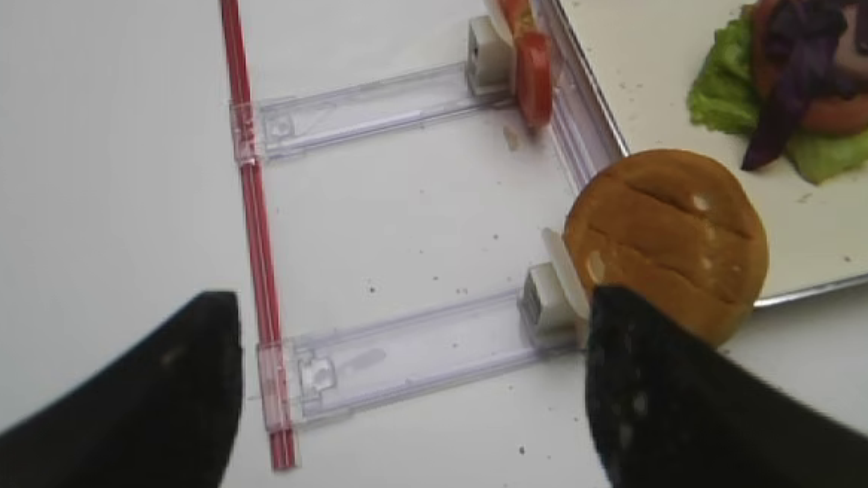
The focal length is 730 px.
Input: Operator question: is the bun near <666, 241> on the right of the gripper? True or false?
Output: true
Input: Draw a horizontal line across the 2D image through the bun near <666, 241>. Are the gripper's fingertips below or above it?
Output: below
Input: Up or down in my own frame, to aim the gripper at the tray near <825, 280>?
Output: down
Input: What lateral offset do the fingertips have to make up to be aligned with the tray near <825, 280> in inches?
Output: right: 7
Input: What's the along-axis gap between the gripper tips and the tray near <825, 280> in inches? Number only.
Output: 7
